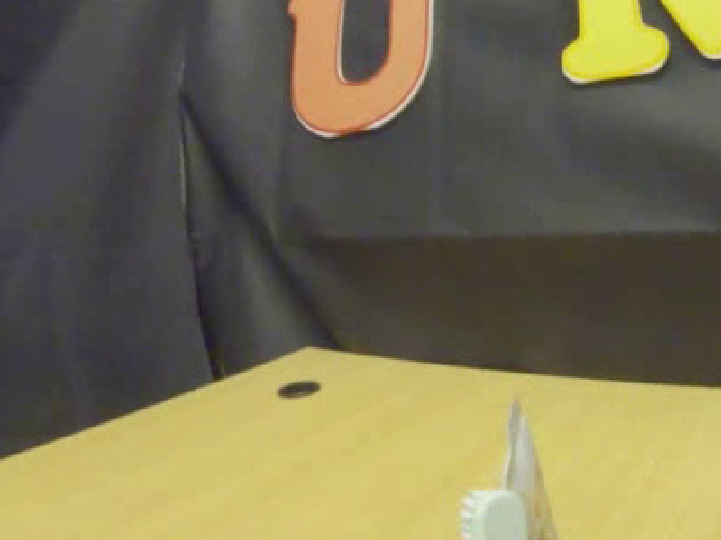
What distance separates the pale toothbrush seen at x=496, y=522 from the spot at x=620, y=452? A rough figure will do.

About 0.34 meters, straight-line.

What distance separates the spot at x=36, y=180 from the spot at x=247, y=409? A rough figure will do.

About 0.61 meters, straight-line.

What distance separates the spot at x=256, y=531 from the spot at x=125, y=49? A rough figure will do.

About 0.94 meters, straight-line.

What distance separates the spot at x=85, y=243 from the spot at x=233, y=303? A rough figure will do.

About 0.29 meters, straight-line.

Which has the larger distance to the camera, the pale toothbrush seen at x=496, y=522 or the spot at x=85, y=243?

Farther: the spot at x=85, y=243

So how far away from us is the spot at x=233, y=303 in this picture? A rough figure will do.

The spot at x=233, y=303 sits about 1.02 meters away.

Which is closer to where the photo was taken from, the spot at x=125, y=49 or the spot at x=247, y=409?

The spot at x=247, y=409 is closest.

distance from camera to the spot at x=620, y=452? A rough figure will do.

Around 0.40 meters.

